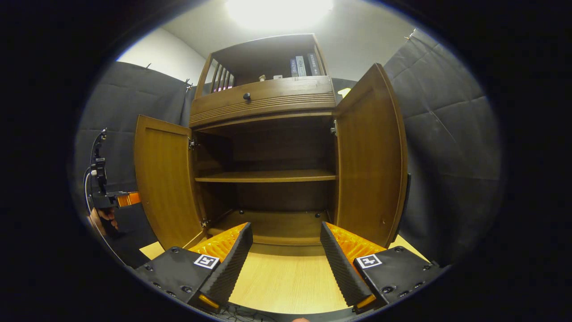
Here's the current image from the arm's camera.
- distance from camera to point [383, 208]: 17.1 centimetres
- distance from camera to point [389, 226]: 14.6 centimetres
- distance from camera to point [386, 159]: 16.5 centimetres
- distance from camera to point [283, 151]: 71.5 centimetres
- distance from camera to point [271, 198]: 80.4 centimetres
